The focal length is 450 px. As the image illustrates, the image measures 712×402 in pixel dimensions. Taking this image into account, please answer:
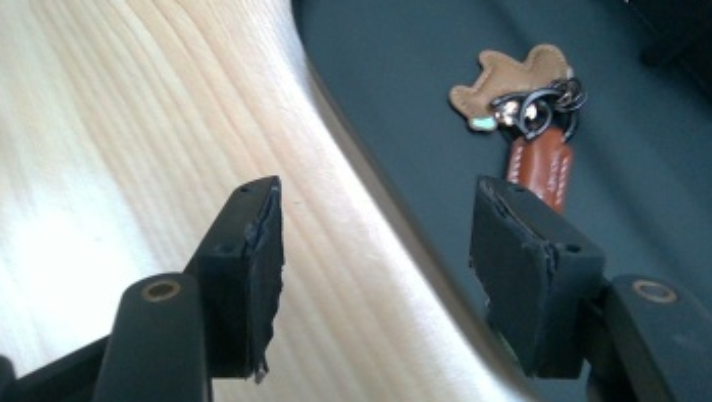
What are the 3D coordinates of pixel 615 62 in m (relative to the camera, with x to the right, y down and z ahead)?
(0.124, -0.067, 0.214)

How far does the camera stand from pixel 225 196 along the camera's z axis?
0.693ft

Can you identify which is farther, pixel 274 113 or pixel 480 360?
pixel 274 113

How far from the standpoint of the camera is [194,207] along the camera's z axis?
0.211 metres

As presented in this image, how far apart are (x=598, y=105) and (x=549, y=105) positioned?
24mm

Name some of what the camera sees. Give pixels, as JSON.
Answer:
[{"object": "keyring", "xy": [521, 111]}]

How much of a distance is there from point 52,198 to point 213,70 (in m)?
0.103

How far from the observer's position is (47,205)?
215 millimetres

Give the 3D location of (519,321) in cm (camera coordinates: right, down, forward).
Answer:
(2.9, 2.2, 8.1)

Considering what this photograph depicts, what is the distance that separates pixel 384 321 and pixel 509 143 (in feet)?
0.328

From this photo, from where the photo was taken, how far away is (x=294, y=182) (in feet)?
0.692

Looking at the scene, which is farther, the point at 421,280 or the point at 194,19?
the point at 194,19

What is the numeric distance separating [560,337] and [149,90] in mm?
219

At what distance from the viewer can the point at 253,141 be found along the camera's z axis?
215 mm

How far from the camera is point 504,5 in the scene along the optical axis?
22.3 centimetres

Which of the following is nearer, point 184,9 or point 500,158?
point 500,158

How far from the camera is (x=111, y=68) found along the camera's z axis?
0.226 meters

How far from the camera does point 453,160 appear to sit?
8.23 inches
